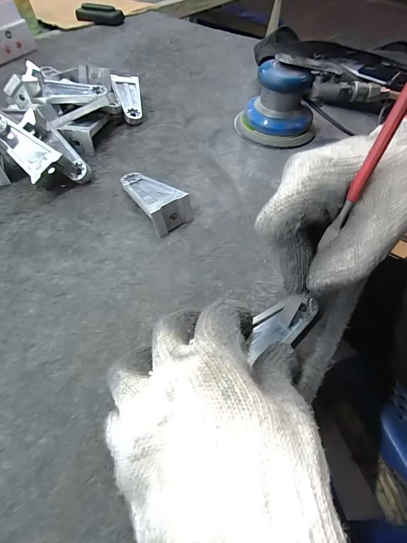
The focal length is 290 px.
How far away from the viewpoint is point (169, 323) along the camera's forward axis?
0.189 m

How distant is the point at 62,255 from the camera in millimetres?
288

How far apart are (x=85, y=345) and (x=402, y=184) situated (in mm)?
247

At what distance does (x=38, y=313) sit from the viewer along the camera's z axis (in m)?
0.254

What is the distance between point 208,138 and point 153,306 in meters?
0.267

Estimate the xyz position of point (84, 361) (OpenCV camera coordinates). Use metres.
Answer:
(-0.087, 0.065, 0.231)

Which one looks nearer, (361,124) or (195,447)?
(195,447)

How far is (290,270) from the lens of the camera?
0.180m

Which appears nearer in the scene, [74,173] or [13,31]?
[74,173]

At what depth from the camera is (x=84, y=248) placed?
0.291 metres

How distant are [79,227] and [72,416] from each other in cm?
17.7

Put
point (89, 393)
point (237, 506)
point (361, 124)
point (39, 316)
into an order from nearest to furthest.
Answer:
point (237, 506) < point (89, 393) < point (39, 316) < point (361, 124)

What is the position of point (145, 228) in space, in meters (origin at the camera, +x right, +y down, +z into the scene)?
(-0.060, -0.047, 0.304)

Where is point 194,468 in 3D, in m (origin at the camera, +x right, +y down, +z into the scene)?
(-0.003, 0.081, 0.130)

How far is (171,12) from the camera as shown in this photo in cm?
83.3

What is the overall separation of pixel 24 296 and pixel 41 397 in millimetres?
89

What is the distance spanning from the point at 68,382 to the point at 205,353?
124mm

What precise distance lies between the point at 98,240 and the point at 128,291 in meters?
0.072

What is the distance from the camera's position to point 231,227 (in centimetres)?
30.2

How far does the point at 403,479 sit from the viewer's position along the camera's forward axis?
40.3 centimetres

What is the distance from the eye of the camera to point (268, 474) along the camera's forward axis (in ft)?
0.395

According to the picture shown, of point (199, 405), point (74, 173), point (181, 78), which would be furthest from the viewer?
point (181, 78)

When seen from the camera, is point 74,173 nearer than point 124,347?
No
